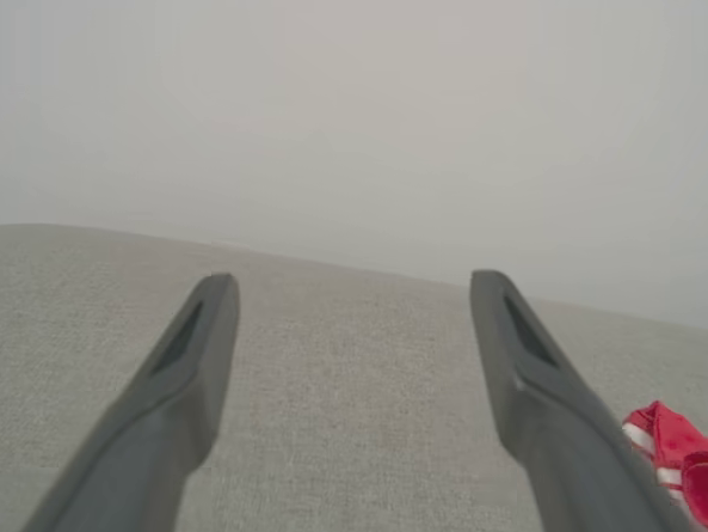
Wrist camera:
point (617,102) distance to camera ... 580 mm
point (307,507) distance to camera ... 276 mm
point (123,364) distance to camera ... 337 mm
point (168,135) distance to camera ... 589 mm
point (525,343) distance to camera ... 90 mm
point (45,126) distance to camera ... 583 mm
